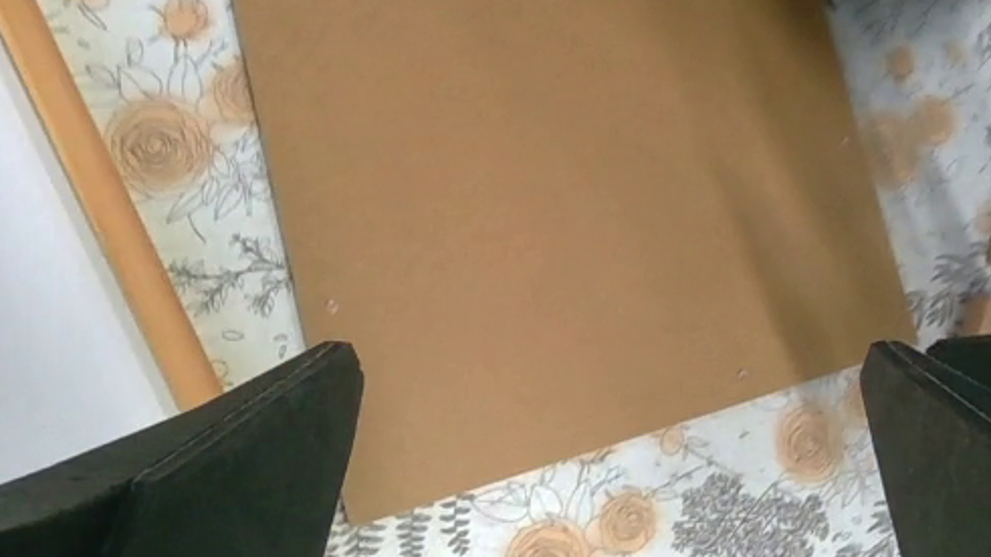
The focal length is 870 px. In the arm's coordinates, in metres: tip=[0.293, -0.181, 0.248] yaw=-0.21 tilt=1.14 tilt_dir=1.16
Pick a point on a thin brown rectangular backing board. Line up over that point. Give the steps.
Thin brown rectangular backing board: pixel (590, 247)
Spot straight below the gripper: (395, 399)
Offset right in the picture ≈ 0.086 m
Offset up in the picture ≈ 0.072 m
Picture right, in the arm's axes = (cos(yaw), sin(yaw)) = (cos(-0.21), sin(-0.21)) = (0.978, -0.208)
Picture up, in the arm's axes = (-sin(yaw), cos(yaw)) = (0.208, 0.978)
Move = offset right × picture right + offset up × picture up = 0.086 × (0.978, -0.208) + 0.072 × (0.208, 0.978) = (0.099, 0.053) m
New position = tip + move = (0.293, -0.181) + (0.099, 0.053) = (0.392, -0.128) m
Length of the move = √(0.099² + 0.053²) = 0.112 m
Lined up before moving (within 0.02 m)? 0.112 ≥ 0.02, so no
